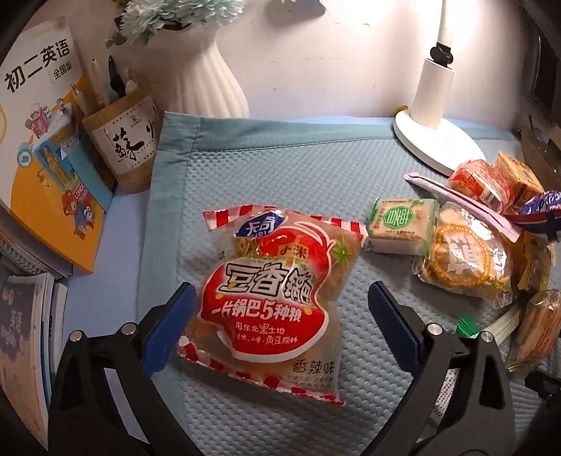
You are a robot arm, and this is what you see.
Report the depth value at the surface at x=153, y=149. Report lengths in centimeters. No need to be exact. About 21 centimeters.
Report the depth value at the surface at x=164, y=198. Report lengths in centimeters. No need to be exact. About 18 centimeters.
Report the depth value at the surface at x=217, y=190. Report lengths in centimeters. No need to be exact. About 19 centimeters.
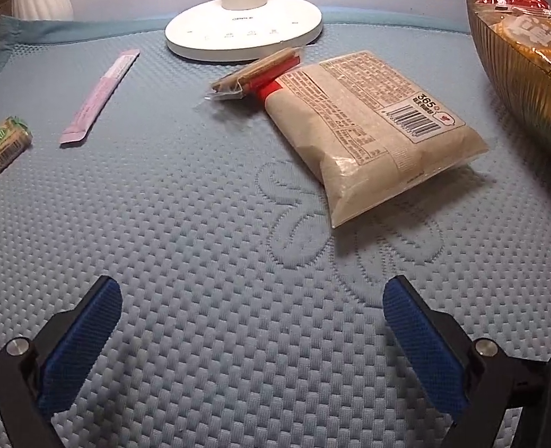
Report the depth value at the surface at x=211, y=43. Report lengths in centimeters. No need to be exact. About 24 centimeters.
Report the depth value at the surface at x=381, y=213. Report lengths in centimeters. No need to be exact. About 16 centimeters.
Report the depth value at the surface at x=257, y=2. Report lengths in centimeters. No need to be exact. About 28 centimeters.
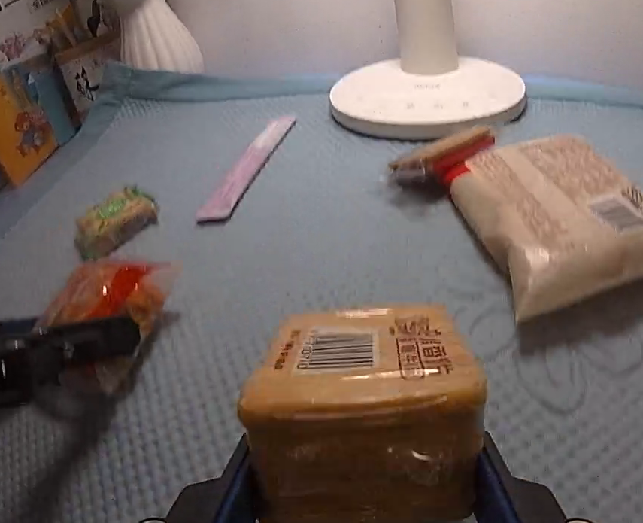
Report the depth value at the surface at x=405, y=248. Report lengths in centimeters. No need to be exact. About 23 centimeters.
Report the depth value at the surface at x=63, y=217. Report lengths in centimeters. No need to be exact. About 35 centimeters.
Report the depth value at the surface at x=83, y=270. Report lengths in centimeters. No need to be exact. About 21 centimeters.
